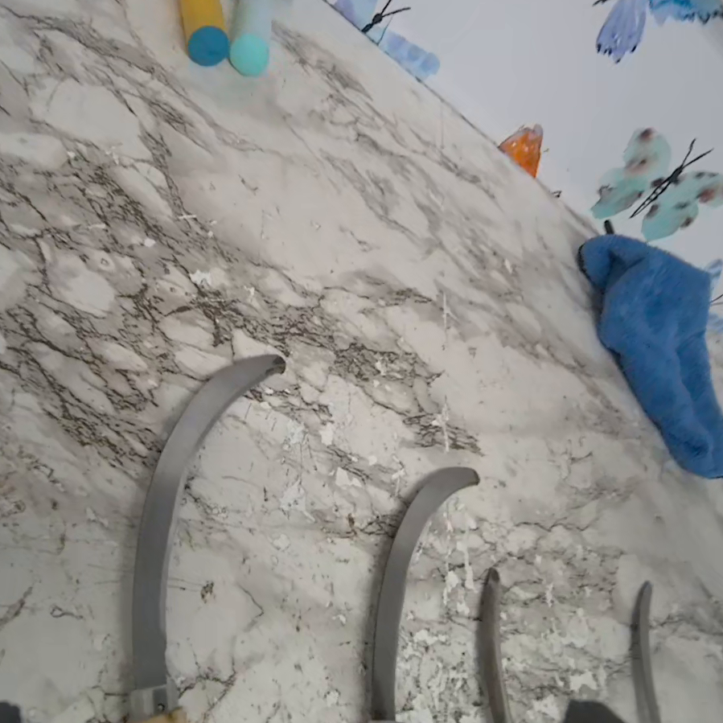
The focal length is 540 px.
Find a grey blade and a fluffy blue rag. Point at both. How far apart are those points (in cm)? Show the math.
Grey blade: pixel (490, 662), depth ≈ 28.8 cm
Fluffy blue rag: pixel (651, 326), depth ≈ 48.6 cm
Gap in the image plane ≈ 29.6 cm
Depth gap = 48.6 - 28.8 = 19.8 cm
Straight-line distance = √(gap in the image plane² + depth gap²) = √(29.6² + 19.8²) = 35.6 cm
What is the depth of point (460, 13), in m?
0.474
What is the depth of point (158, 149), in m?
0.296
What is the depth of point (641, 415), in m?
0.496
